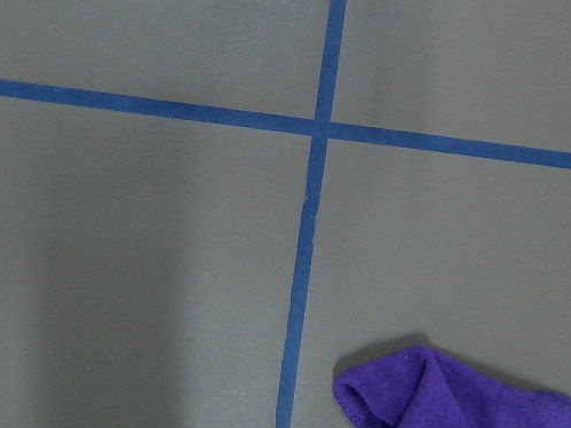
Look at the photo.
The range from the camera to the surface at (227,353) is thirty-two centimetres.
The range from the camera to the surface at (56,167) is thirty-one centimetres.
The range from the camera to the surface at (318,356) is thirty-three centimetres.
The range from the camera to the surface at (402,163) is thirty-two centimetres.
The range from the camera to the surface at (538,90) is thirty-three centimetres.
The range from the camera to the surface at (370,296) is thirty-three centimetres.
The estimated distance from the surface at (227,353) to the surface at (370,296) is nine centimetres.
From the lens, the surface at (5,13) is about thirty centimetres away.
